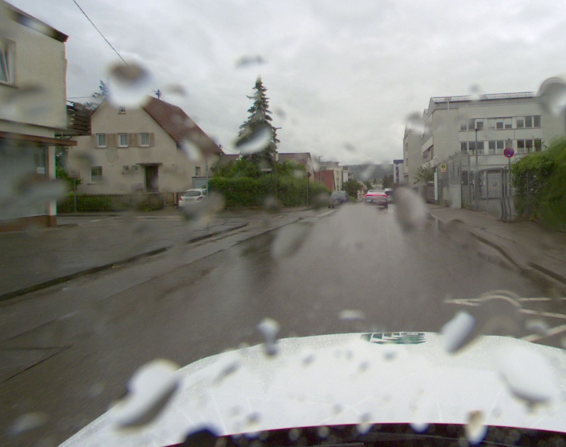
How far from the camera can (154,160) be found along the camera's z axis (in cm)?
3547

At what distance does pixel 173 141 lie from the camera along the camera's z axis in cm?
3507

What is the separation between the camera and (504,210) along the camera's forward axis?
14914 millimetres

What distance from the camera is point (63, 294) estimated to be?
736 centimetres

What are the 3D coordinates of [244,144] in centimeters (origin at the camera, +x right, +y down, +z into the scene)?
(-269, -636, 3338)

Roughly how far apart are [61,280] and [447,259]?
279 inches

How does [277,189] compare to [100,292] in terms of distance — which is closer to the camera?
[100,292]

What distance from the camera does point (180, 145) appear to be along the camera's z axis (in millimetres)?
35687

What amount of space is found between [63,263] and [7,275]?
3.84 ft

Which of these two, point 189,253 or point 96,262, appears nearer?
point 96,262

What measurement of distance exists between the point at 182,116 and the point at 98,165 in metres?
9.97

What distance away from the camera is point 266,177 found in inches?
1245

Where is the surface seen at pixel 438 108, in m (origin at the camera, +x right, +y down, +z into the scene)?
(21.43, -15.74, 50.57)

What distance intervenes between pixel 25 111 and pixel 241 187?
53.5ft

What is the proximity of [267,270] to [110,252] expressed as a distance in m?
4.63

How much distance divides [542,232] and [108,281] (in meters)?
10.4

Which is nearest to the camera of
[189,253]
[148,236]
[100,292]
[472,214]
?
[100,292]

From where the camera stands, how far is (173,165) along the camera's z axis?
3518 cm

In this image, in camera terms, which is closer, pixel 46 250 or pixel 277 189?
pixel 46 250

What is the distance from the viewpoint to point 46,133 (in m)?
16.0

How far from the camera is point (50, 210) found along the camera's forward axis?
16.3 meters

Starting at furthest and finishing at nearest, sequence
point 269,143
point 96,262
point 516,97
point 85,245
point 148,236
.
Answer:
point 516,97, point 269,143, point 148,236, point 85,245, point 96,262

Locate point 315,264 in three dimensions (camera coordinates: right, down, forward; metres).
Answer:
(0.70, 0.78, 7.91)
